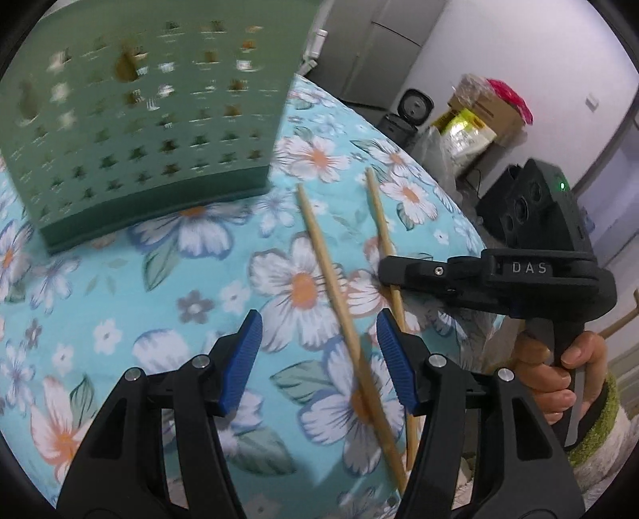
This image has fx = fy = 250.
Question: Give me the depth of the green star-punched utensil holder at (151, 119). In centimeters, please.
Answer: 8.6 centimeters

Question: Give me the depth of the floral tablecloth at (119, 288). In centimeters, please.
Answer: 9.7 centimeters

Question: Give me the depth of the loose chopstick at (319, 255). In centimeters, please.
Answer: 15.2 centimeters

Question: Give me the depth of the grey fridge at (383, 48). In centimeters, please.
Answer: 132.7 centimeters

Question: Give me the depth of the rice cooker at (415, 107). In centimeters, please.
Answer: 140.1 centimeters

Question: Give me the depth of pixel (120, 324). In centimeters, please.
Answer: 8.8 centimeters

